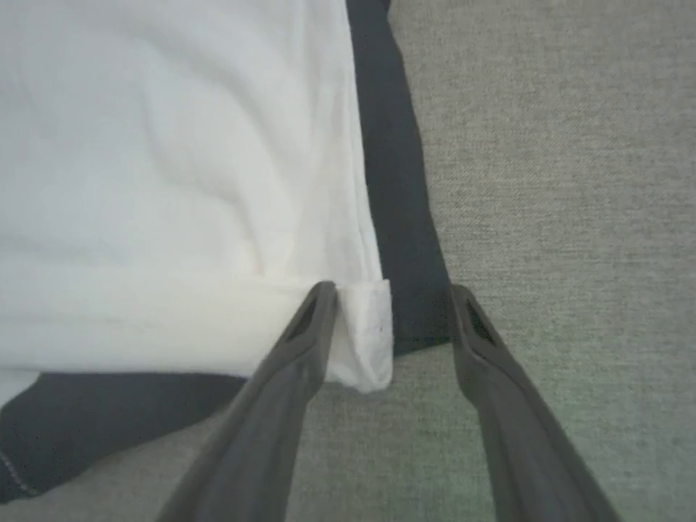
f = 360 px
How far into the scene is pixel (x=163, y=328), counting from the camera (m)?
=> 0.130 meters
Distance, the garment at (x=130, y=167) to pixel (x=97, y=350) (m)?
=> 0.070 meters
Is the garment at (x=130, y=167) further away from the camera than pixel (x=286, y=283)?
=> Yes
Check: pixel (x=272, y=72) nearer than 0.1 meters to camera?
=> No
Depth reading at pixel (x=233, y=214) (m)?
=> 0.133 meters
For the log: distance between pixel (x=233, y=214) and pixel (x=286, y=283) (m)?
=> 0.033 meters
